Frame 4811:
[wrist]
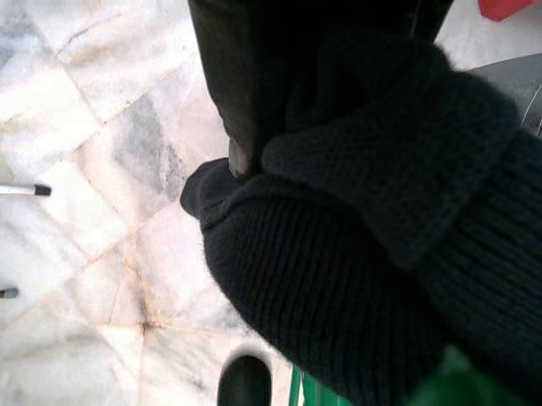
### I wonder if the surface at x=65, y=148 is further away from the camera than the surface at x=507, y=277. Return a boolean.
true

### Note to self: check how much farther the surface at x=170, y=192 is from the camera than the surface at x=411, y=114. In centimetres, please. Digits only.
73.8

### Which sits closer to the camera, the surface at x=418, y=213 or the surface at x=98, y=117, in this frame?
surface at x=418, y=213

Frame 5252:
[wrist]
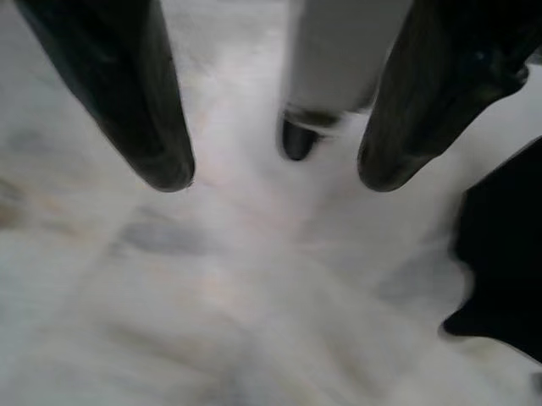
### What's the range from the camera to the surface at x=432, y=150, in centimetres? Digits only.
7.3

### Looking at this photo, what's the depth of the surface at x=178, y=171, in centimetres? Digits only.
9.1

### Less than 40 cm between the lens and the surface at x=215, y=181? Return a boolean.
false

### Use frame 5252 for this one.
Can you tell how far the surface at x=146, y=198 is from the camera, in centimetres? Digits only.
60.8

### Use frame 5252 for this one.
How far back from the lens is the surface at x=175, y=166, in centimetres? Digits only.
8.7

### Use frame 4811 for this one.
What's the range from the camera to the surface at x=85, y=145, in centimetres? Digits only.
79.4

